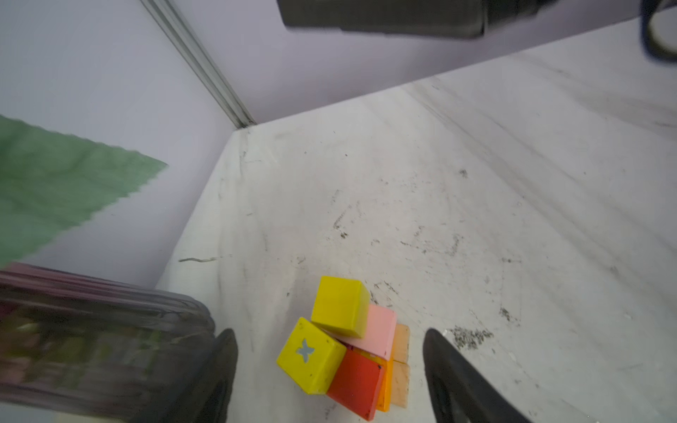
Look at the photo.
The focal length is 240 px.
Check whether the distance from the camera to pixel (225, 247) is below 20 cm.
No.
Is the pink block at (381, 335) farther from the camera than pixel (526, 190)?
No.
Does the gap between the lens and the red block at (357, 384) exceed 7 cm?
Yes.
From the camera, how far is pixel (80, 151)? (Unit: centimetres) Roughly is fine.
Pixel (80, 151) sits 13 cm from the camera.
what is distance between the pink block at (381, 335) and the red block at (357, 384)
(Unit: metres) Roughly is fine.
Straight-line distance, the pink block at (381, 335) to the red block at (357, 384): 0.03 m.
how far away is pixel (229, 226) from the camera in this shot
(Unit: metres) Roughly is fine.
Measured from the camera, pixel (229, 226) is 0.35 m away.
